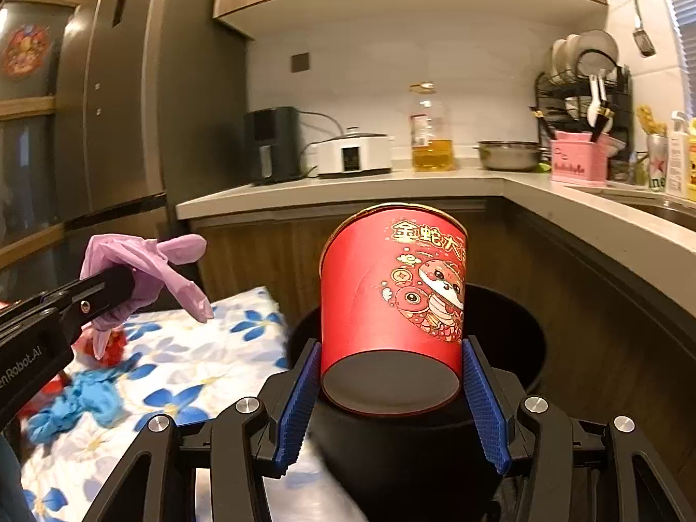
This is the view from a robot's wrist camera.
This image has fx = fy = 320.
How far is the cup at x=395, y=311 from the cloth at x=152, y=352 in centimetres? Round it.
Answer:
43 centimeters
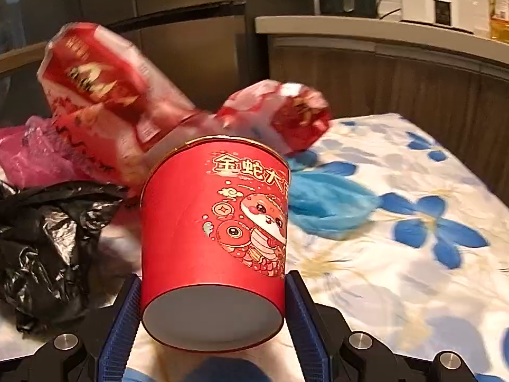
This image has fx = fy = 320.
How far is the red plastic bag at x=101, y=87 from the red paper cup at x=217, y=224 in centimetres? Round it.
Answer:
14 centimeters
